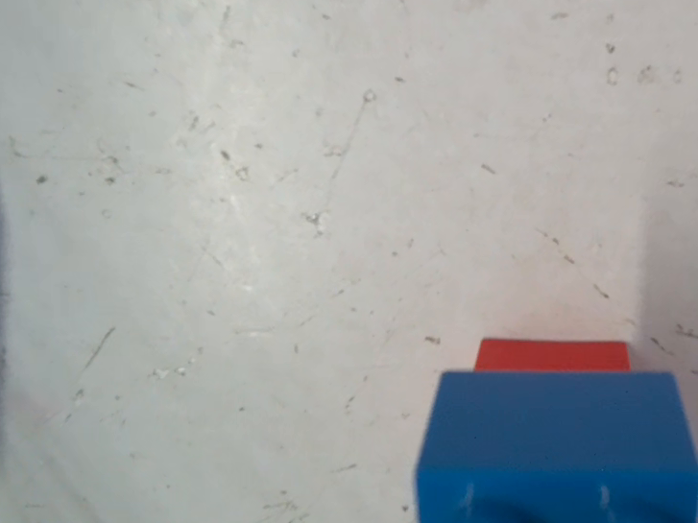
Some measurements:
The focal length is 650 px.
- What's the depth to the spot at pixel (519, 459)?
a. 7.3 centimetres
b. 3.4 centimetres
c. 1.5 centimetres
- a
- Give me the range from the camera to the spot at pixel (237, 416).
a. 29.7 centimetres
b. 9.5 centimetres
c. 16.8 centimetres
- c
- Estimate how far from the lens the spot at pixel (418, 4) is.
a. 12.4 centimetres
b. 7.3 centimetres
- a
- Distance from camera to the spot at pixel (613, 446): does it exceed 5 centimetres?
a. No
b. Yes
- b
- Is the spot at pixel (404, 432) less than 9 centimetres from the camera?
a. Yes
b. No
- b
